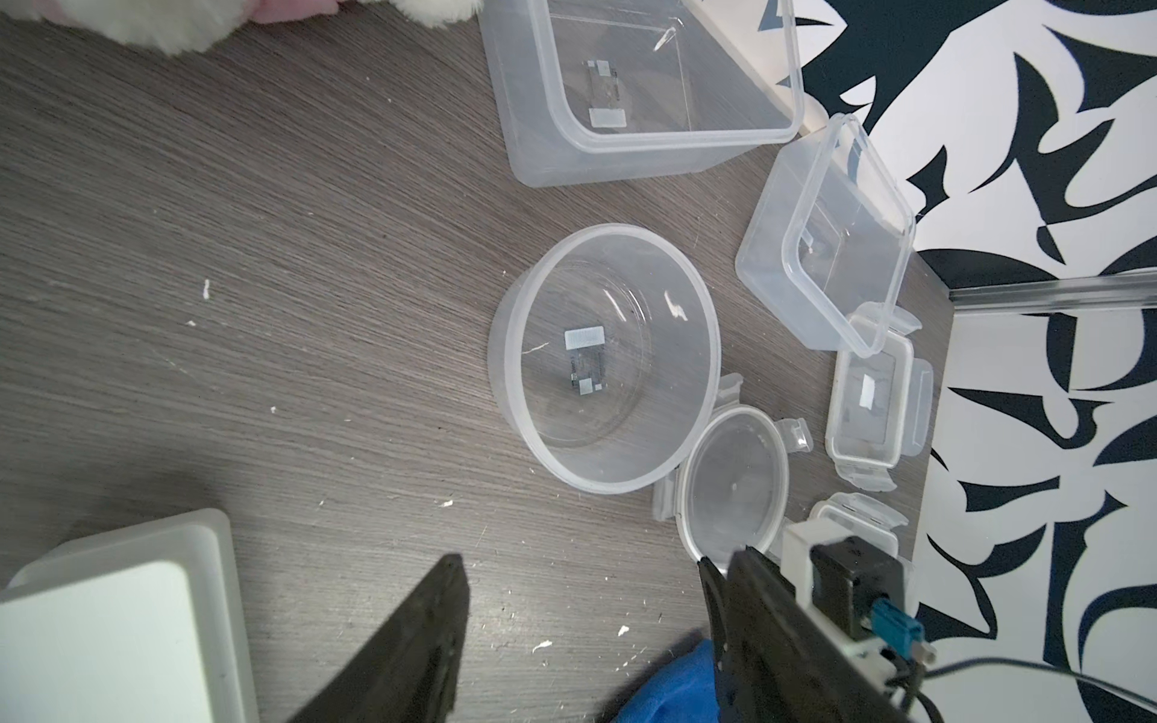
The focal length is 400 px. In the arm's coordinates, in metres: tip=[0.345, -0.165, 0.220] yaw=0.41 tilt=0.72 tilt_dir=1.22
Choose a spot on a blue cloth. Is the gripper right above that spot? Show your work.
Blue cloth: pixel (677, 696)
Going straight down, the gripper lands at: (428, 439)
Gap right in the image: about 0.204 m
Gap up in the image: about -0.228 m
Image right, in the arm's axes = (cos(yaw), sin(yaw)) = (cos(0.41), sin(0.41)) = (0.917, 0.399)
Image up, in the arm's axes = (-sin(yaw), cos(yaw)) = (-0.399, 0.917)
Move = gap right * image right + gap up * image up = 0.204 * (0.917, 0.399) + (-0.228) * (-0.399, 0.917) = (0.278, -0.128) m
Goal = tip + move = (0.345, -0.165) + (0.278, -0.128) = (0.623, -0.293) m
Distance to move = sqrt(0.278^2 + (-0.128)^2) = 0.306 m
Lined up (within 0.02 m)? 0.306 >= 0.02, so no
